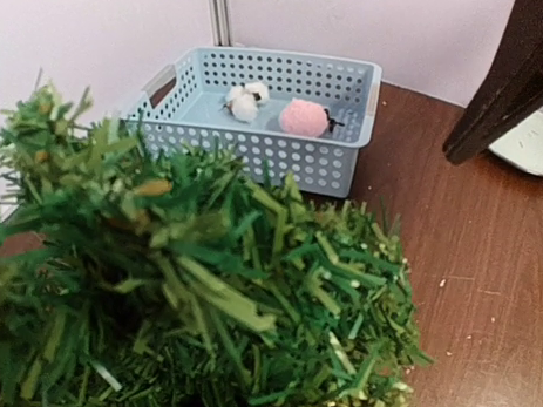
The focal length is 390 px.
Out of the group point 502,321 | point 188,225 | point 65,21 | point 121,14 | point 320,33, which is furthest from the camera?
point 320,33

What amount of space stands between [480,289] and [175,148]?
375mm

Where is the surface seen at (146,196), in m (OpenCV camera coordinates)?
(-0.024, -0.002, 0.073)

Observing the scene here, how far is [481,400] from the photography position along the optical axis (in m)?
0.28

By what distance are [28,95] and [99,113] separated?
0.14 m

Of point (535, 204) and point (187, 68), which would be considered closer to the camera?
point (535, 204)

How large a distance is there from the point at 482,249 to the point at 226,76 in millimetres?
441

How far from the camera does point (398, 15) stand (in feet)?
2.02

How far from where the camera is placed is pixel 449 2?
55.4 centimetres

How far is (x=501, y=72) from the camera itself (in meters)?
0.11

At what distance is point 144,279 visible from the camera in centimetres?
7.1

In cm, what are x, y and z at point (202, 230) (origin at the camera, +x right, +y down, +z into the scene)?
(-1.3, 0.5, 7.2)

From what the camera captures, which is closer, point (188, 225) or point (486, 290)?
point (188, 225)

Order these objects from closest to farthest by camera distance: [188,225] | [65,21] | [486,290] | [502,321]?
[188,225] → [502,321] → [486,290] → [65,21]

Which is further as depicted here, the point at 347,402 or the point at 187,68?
the point at 187,68

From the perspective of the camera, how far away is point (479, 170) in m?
0.49

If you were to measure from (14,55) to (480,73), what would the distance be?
723 millimetres

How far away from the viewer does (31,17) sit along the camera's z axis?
16.69 inches

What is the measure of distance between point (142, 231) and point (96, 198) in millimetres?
11

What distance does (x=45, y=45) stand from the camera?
18.14 inches

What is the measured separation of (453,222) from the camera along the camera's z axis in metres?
0.42

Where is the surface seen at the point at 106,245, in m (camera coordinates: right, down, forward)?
(-0.032, 0.008, 0.071)

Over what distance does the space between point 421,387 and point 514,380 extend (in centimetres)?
9.5
